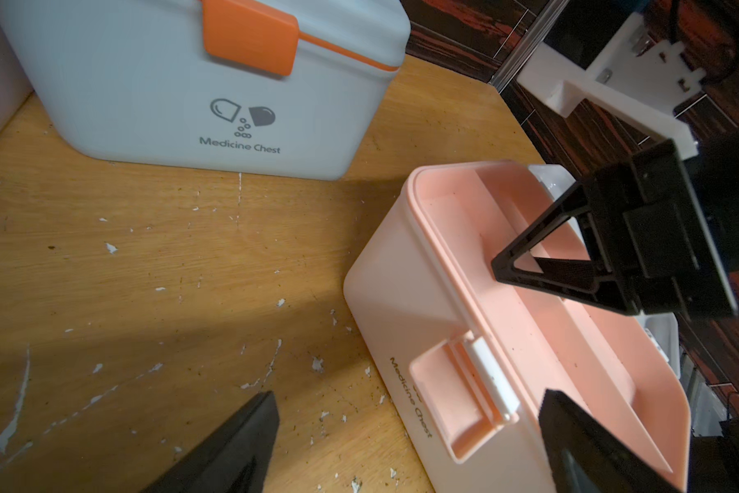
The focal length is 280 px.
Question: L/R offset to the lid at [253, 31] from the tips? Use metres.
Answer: From here, 0.082 m left.

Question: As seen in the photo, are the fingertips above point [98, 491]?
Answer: Yes.

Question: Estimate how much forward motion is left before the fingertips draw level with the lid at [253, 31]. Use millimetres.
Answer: That'd be 123 mm.

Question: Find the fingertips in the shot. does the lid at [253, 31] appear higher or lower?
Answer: In the shot, the lid at [253, 31] appears higher than the fingertips.

